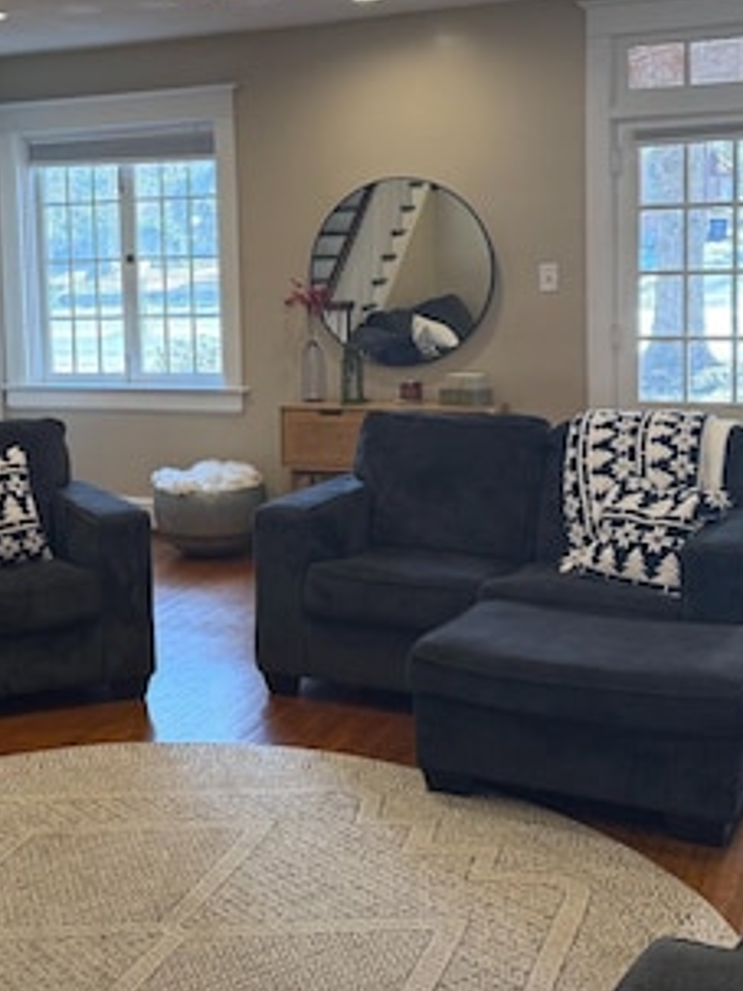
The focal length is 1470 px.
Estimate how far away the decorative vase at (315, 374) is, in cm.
675.0
